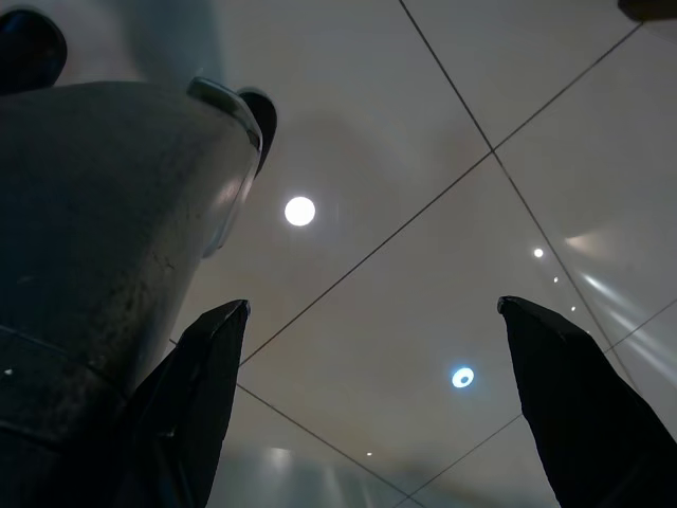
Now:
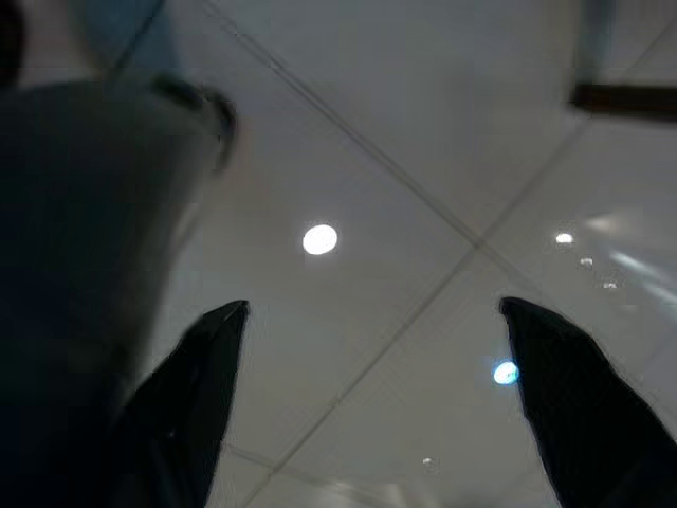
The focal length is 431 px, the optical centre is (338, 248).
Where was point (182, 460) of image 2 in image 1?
on the gripper
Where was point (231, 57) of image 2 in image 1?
out of view
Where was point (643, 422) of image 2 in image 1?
on the gripper
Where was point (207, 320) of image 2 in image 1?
on the gripper
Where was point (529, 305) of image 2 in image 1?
on the gripper
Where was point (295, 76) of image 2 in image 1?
out of view
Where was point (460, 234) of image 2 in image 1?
[494, 151]
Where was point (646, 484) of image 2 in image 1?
on the gripper
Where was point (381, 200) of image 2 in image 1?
[420, 90]
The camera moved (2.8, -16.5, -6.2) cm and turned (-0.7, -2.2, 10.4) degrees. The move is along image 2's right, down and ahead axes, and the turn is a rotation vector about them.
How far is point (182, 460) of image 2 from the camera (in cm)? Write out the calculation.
In image 1: it moves with the camera, so can't triangulate
Estimated depth ≈ 7.0 cm
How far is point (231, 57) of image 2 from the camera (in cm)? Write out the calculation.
In image 1: out of view, so can't triangulate
Estimated depth ≈ 51.8 cm
